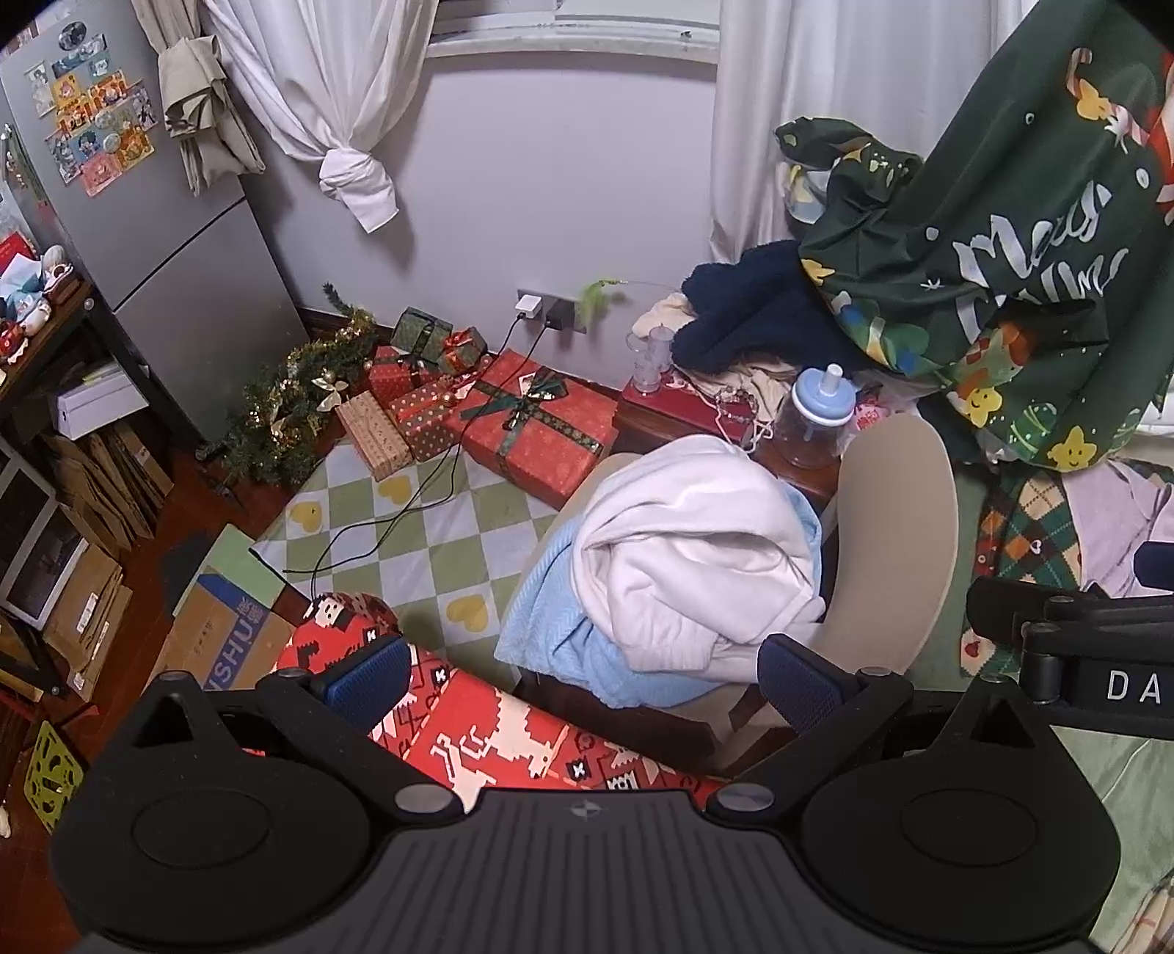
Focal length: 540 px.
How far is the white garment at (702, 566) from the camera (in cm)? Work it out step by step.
Real span ~ 25.9 cm
Endpoints: (599, 628), (795, 512)
Apparent span = sqrt((795 - 599)**2 + (628 - 512)**2) = 228 px
Distance = focal length * real span / apparent span = 540 * 25.9 / 228 = 61.3 cm
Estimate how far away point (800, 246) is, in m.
0.621
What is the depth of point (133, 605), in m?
1.189
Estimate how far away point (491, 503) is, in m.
1.310
